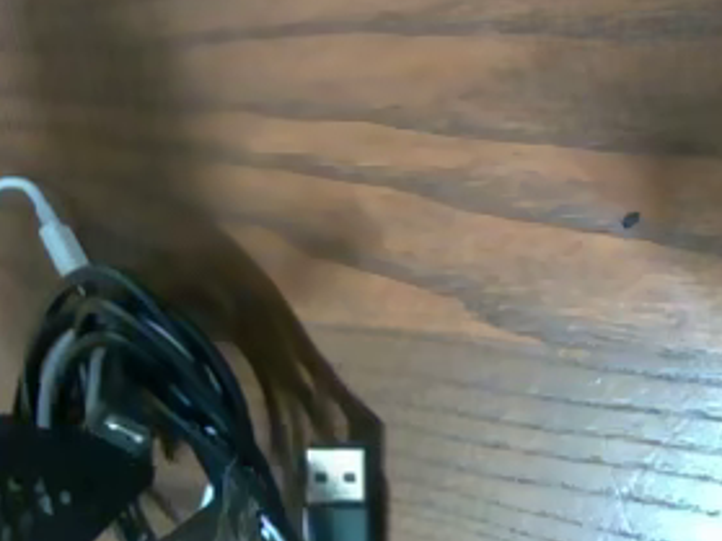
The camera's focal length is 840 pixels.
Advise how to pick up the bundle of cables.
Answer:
Grip the whole bundle gently, without snagging loops
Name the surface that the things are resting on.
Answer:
A wood-grain surface
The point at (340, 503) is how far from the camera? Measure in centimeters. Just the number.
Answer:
17.8
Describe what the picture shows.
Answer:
A tangled bundle of black and pale cables, with a metal USB plug and a white connector, lies at the lower left of a brown wood-grain surface that has a small dark speck on the right.
